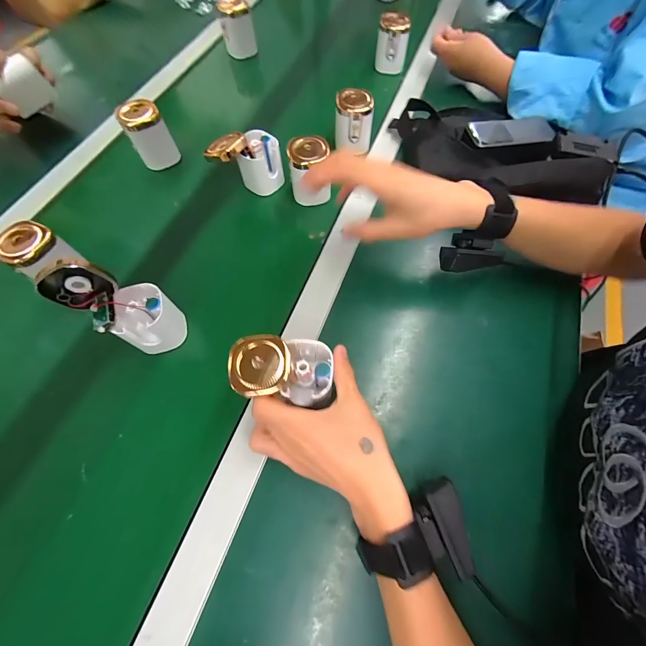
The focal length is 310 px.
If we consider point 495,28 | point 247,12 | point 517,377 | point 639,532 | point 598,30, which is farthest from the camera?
point 495,28

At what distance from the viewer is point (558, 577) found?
0.26 metres

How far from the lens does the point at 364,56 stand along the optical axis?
82.5cm

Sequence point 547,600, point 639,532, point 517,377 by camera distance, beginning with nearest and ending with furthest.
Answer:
point 639,532 → point 547,600 → point 517,377

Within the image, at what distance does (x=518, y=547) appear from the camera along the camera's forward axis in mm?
278

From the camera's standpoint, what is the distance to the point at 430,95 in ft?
1.90

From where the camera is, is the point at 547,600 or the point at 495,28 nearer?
the point at 547,600

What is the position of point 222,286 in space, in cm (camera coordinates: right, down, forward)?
(-16.8, -6.2, 52.6)

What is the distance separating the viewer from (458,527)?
0.25 m

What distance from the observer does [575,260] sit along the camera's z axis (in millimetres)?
340

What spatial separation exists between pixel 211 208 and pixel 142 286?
0.20m

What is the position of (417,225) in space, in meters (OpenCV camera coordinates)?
(0.098, -0.100, 0.308)

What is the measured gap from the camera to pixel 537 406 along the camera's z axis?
330 mm

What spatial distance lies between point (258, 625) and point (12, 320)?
1.563 feet

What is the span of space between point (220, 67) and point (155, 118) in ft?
0.97

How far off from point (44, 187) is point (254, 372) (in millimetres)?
452

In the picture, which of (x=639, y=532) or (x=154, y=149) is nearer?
(x=639, y=532)

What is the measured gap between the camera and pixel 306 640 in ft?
0.84

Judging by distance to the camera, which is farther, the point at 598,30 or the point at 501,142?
the point at 598,30

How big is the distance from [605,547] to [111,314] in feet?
1.48

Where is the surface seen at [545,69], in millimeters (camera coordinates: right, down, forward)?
(343, -390, 450)

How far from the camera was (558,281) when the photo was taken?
0.36m

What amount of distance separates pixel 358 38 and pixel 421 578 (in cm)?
109.3
